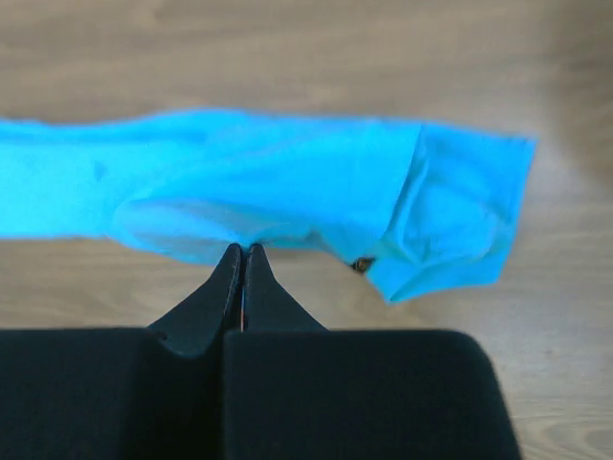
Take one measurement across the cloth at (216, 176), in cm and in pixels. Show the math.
Real span: about 10.6 cm
Opposite edges: (209, 263), (223, 111)
Apparent span = sqrt((223 - 209)^2 + (263 - 111)^2) = 153 px
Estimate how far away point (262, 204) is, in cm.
27.3
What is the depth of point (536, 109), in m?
0.248
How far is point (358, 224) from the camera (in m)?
0.254
